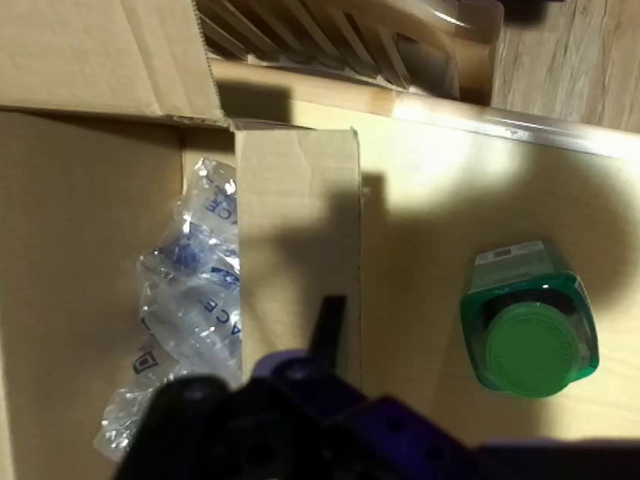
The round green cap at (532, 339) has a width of 5.6 cm.
